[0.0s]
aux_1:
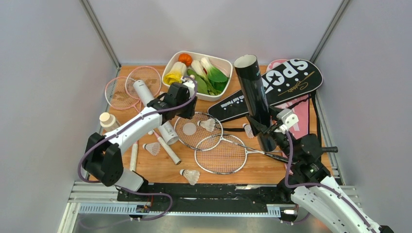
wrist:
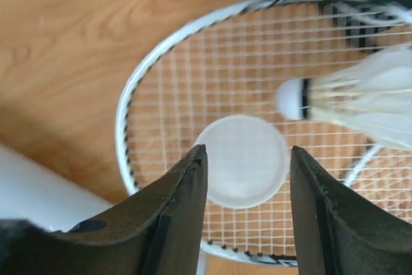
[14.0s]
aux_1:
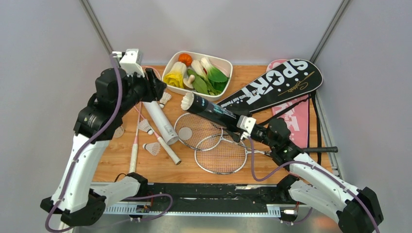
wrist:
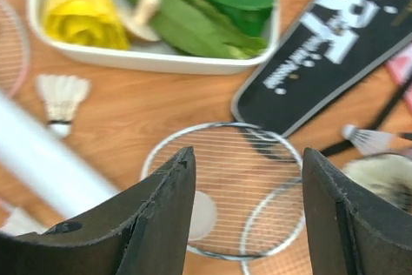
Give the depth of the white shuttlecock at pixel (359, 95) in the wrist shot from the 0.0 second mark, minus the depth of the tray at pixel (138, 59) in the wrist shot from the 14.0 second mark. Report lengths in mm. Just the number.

-309

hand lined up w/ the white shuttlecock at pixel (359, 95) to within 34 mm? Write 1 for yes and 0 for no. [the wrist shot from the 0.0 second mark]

0

